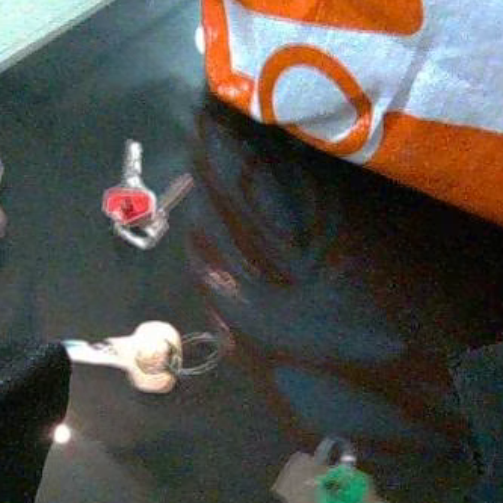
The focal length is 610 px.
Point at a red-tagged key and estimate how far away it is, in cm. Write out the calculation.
Location: (129, 206)
Edge pixels: (104, 203), (155, 210)
Size in pixels = √((155 − 104)² + (210 − 203)²) = 51 px
Actual size ≈ 2.3 cm
Depth = focal length × actual size / size in pixels = 610 × 2.3 / 51 = 27.5 cm
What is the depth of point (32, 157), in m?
0.282
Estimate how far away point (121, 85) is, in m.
0.316
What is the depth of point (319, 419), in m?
0.225
